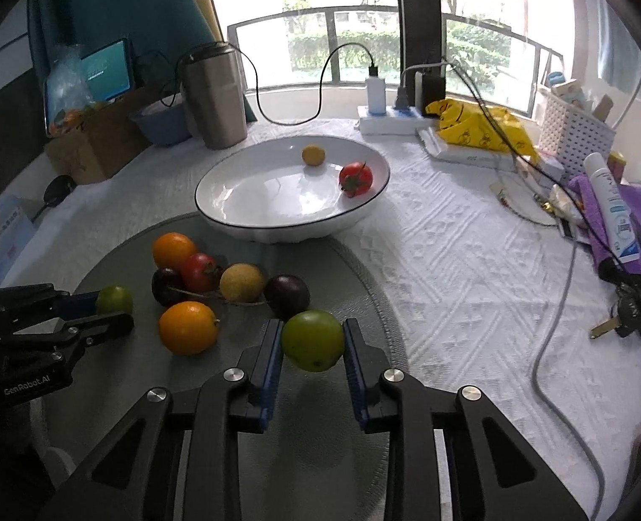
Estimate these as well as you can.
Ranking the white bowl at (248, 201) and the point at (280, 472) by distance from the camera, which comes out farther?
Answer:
The white bowl at (248, 201) is more distant.
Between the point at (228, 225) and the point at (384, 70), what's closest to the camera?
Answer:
the point at (228, 225)
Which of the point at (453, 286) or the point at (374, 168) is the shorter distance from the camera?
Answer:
Pretty sure it's the point at (453, 286).
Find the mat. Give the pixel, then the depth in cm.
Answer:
(358, 302), 15.9 cm
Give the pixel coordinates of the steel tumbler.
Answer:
(214, 100)
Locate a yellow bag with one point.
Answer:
(476, 125)
